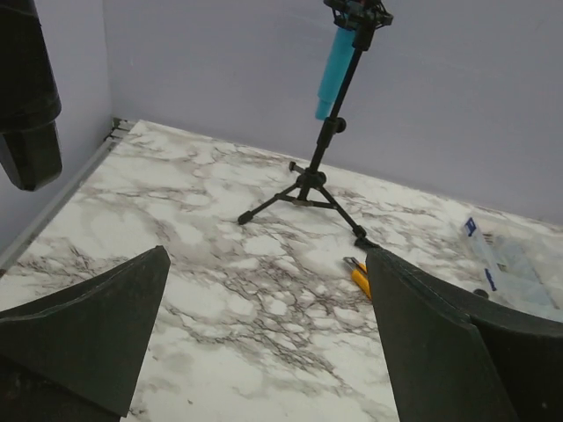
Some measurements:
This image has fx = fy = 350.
**Question:** depth from camera for the near-upright microphone located at (332, 75)
[cm]
**Answer:** Maybe 49.3 cm.

**Question:** how far between pixel (348, 239) and pixel (264, 260)
[cm]
**Answer:** approx 15.0 cm

**Question:** Determine whether pixel (264, 260) is positioned farther from the camera than pixel (348, 239). Return a boolean.
**Answer:** False

**Question:** the depth at pixel (290, 111) in cm?
**Answer:** 63.0 cm from the camera.

**Question:** Give me the range from the camera to pixel (450, 103). [cm]
**Answer:** Close to 60.2 cm.

**Question:** Can you tell how far pixel (156, 122) is from the camera in cm?
**Answer:** Somewhere near 65.5 cm.

**Question:** distance camera pixel (259, 48)
[cm]
**Answer:** Estimated at 56.4 cm.

